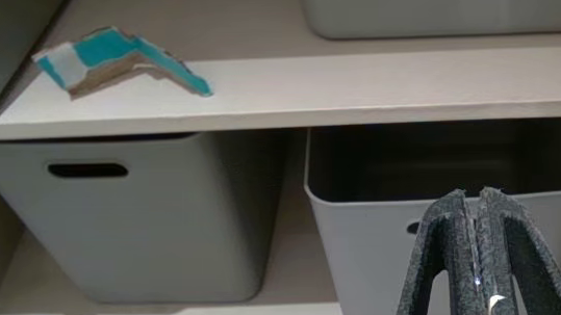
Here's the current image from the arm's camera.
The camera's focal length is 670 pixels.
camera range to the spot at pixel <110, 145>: 682 millimeters
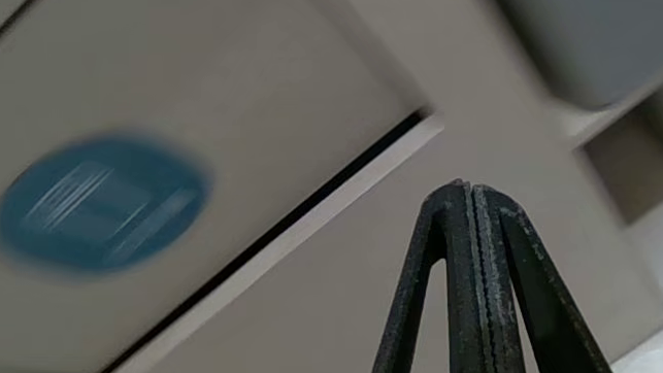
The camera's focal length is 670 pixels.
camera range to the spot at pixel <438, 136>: 371 millimeters
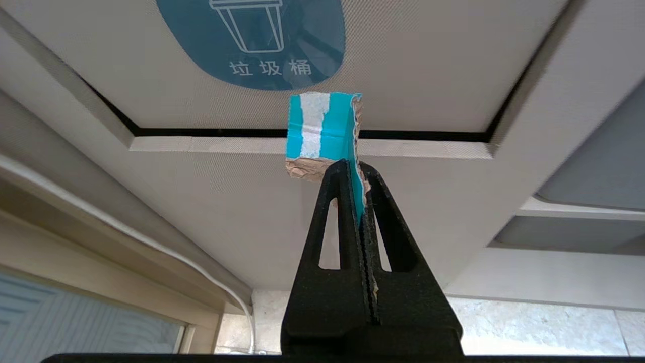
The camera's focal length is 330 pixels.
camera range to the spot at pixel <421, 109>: 208 millimeters
